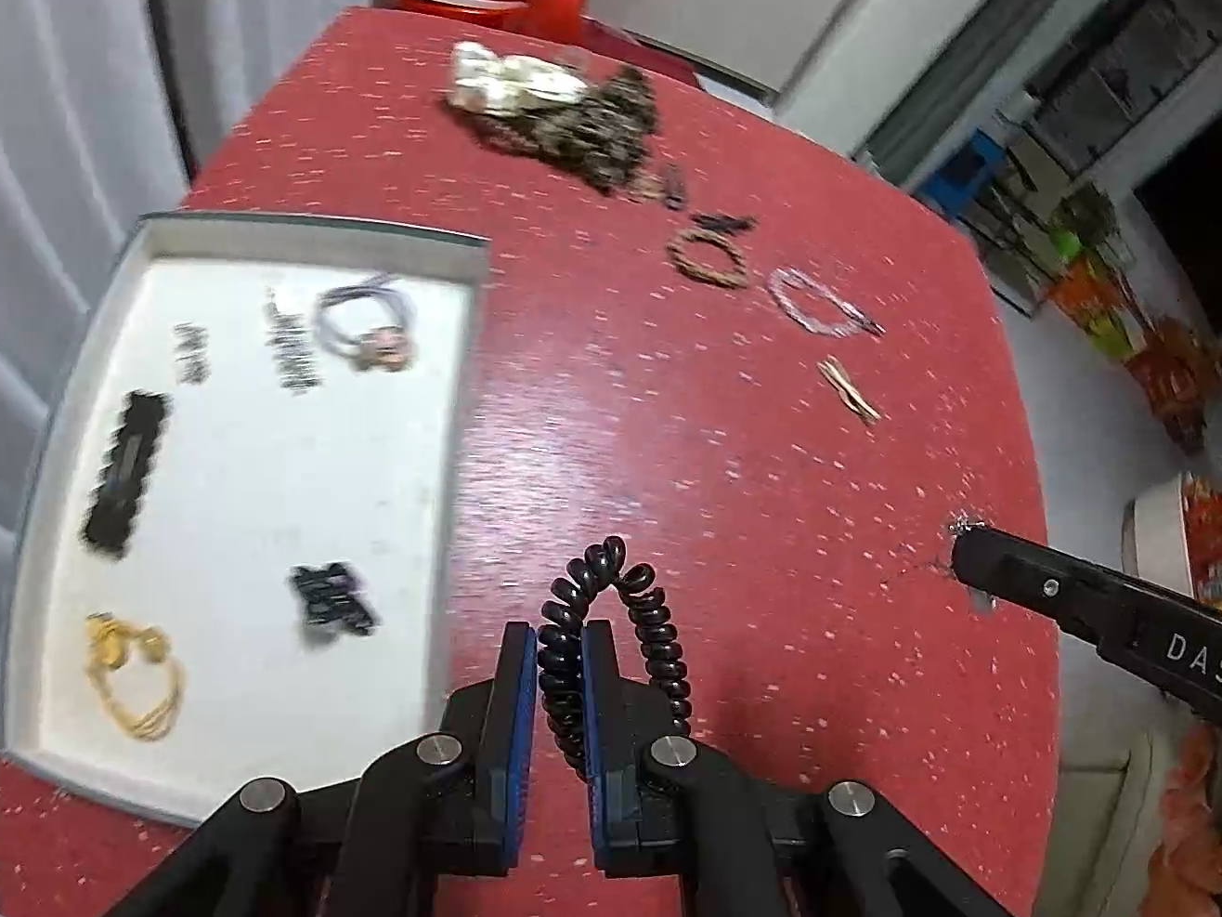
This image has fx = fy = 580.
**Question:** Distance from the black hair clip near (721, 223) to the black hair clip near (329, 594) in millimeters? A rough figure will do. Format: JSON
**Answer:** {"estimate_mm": 361}

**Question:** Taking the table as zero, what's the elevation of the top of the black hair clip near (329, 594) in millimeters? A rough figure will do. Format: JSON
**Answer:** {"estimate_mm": 17}

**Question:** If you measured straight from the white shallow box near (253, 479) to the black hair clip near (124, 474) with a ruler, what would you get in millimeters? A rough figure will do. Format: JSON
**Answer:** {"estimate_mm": 70}

